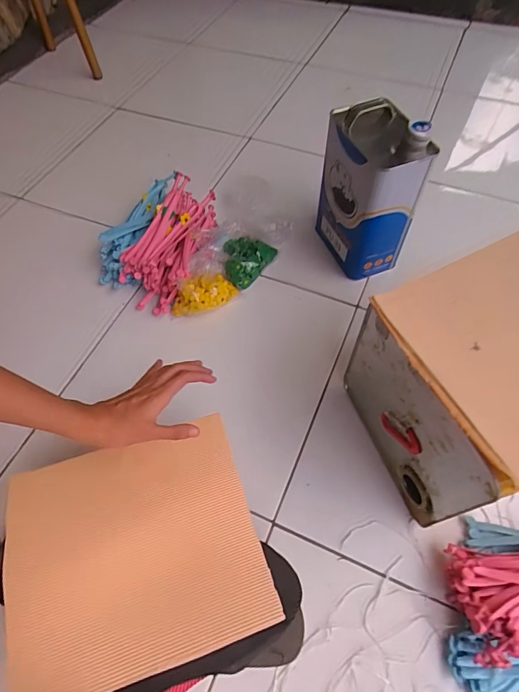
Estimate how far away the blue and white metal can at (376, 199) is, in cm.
69.9
